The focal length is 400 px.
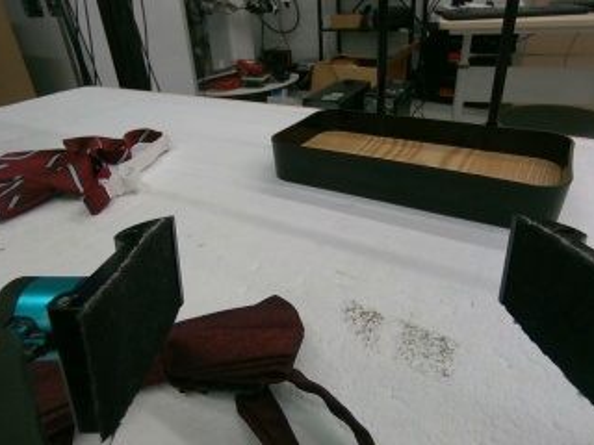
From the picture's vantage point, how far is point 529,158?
29.4cm

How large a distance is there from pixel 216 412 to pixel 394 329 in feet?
0.26

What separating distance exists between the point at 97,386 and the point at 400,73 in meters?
2.79

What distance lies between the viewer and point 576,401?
14.0 cm

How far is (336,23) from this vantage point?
2.91 m

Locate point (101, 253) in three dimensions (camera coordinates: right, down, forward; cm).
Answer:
(-11.6, 1.8, 23.8)

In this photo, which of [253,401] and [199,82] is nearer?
[253,401]

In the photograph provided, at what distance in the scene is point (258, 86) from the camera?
2.87 meters

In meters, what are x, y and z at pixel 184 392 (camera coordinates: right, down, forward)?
(-0.042, 0.063, 0.150)

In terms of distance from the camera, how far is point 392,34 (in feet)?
9.23

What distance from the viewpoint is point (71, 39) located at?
4.076ft

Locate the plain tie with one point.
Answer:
(231,356)

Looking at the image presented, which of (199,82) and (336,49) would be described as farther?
(336,49)

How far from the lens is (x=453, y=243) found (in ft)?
0.74

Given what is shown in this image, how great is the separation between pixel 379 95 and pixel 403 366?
0.816 feet

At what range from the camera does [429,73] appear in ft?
8.80

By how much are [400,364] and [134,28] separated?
4.874 feet
